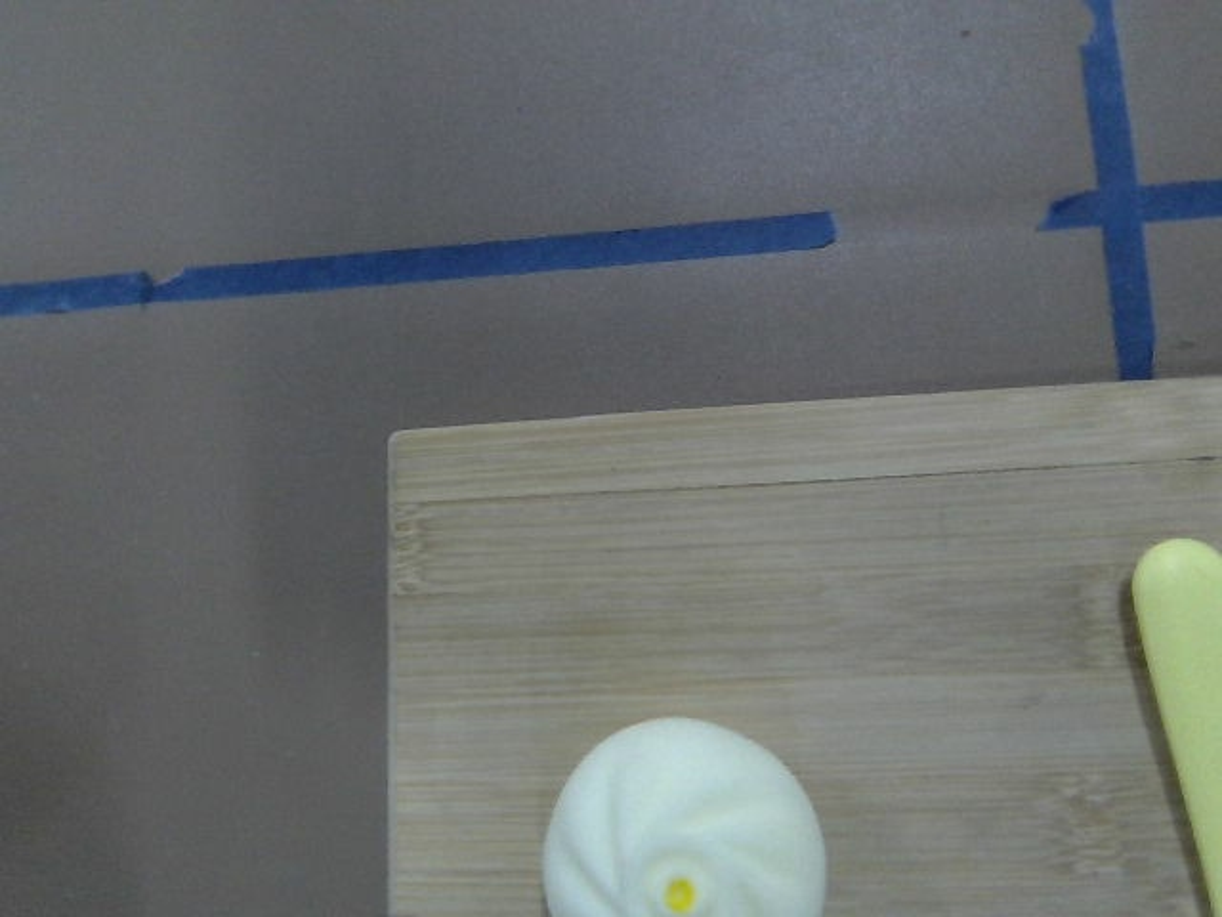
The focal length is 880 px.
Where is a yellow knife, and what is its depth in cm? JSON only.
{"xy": [1184, 660], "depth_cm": 19.0}
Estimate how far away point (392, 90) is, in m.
0.255
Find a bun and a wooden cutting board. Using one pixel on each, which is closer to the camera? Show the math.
Bun: at (682, 816), depth ≈ 17.7 cm
Wooden cutting board: at (800, 574), depth ≈ 20.9 cm
Depths: 17.7 < 20.9
Answer: bun
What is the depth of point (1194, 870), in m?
0.189
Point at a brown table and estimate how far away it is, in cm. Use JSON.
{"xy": [230, 574], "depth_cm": 24.3}
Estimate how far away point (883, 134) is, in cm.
23.6
